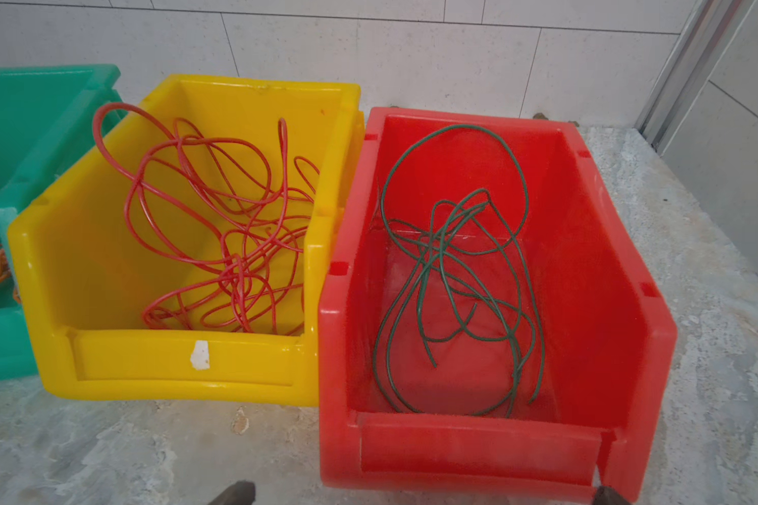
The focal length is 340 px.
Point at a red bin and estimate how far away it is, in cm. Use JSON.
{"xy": [576, 437], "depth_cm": 13.0}
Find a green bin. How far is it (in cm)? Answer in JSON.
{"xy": [15, 115], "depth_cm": 22.0}
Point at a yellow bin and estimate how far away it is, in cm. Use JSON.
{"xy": [90, 278], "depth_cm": 15.6}
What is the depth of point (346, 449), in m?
0.13
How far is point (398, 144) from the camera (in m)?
0.21
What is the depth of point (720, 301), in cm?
23.4
